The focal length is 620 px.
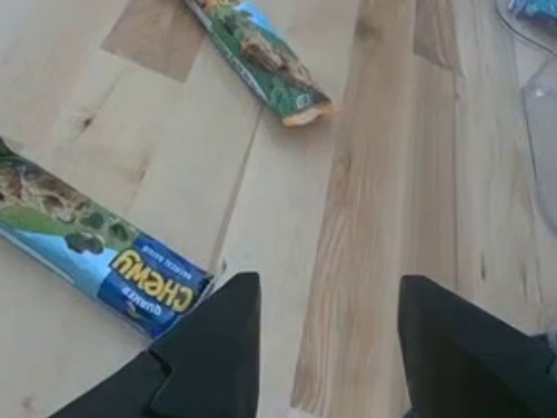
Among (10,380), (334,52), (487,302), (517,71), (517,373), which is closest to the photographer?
(517,373)

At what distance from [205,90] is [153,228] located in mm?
93

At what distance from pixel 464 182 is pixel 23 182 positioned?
246mm

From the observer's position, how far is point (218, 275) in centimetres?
27.0

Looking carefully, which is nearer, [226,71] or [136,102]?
[136,102]

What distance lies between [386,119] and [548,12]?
231 millimetres

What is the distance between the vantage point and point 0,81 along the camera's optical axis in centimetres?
28.2

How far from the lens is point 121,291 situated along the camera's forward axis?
234 mm

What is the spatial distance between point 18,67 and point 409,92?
23.4 cm

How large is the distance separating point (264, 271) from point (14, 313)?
10.6 centimetres

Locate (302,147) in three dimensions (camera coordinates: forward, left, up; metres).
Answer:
(0.333, -0.013, 0.033)

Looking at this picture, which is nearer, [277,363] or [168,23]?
[277,363]

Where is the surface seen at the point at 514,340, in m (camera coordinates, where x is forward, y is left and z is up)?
(0.078, -0.029, -0.016)

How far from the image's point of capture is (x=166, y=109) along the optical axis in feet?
1.02

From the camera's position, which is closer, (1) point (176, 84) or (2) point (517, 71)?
(1) point (176, 84)

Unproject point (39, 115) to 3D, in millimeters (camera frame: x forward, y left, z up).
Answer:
(280, 109, 43)

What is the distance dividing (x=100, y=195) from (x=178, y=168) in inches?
1.61

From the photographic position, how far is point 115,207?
269mm

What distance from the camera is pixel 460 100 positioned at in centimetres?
41.4

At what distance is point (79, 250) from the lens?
23.5cm

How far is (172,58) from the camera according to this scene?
333 mm

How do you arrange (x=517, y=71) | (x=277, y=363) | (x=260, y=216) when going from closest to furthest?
(x=277, y=363)
(x=260, y=216)
(x=517, y=71)

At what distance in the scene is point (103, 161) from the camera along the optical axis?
0.28 m
